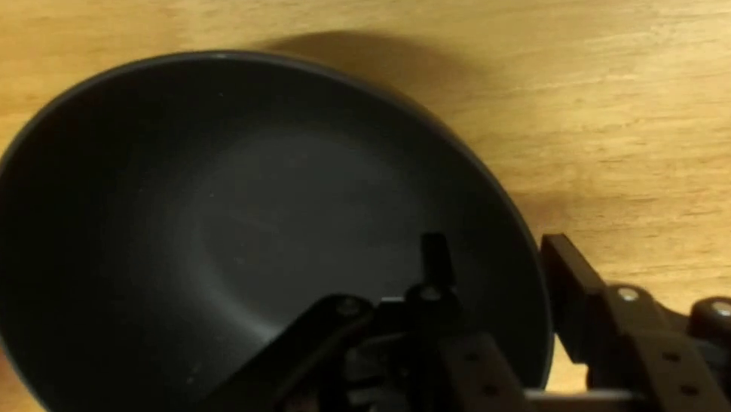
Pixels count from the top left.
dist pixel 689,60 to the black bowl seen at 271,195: 15.0 cm.
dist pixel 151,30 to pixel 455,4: 10.5 cm.
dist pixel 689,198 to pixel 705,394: 13.4 cm.
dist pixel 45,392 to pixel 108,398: 2.1 cm.
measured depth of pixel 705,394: 8.4 cm.
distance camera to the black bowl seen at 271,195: 20.6 cm.
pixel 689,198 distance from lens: 19.7 cm.
